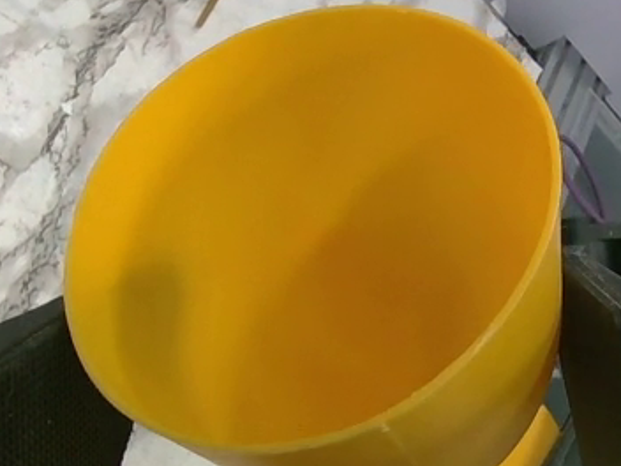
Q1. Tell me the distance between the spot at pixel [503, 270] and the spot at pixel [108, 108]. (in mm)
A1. 369 mm.

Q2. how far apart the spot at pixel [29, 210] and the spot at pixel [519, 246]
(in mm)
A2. 356 mm.

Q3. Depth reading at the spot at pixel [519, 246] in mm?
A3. 135 mm.

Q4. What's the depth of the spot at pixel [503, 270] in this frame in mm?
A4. 145 mm.

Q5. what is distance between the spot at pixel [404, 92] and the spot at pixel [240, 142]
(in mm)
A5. 36 mm.

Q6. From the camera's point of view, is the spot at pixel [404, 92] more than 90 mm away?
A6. Yes.

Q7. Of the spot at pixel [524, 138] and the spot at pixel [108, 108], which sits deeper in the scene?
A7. The spot at pixel [108, 108].

